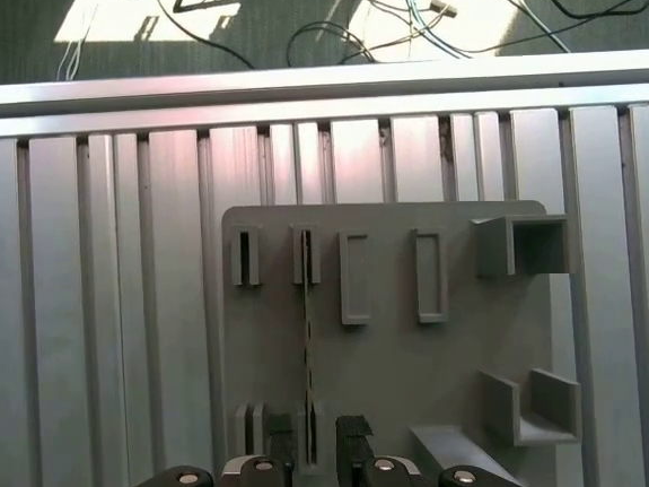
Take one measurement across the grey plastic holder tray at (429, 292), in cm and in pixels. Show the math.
Physical span ≈ 20.6 cm
Edges: (223, 359), (549, 352)
Apparent span = √((549 - 223)² + (359 - 352)²) = 326 px
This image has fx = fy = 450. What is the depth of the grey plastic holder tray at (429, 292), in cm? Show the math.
Distance = focal length · physical span / apparent span = 450 · 20.6 / 326 = 28.4 cm
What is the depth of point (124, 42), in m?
1.146
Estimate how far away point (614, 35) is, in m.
1.153
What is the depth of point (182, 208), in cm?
29.2
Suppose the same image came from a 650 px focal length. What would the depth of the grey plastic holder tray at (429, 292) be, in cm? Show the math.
Distance = focal length · physical span / apparent span = 650 · 20.6 / 326 = 41.1 cm
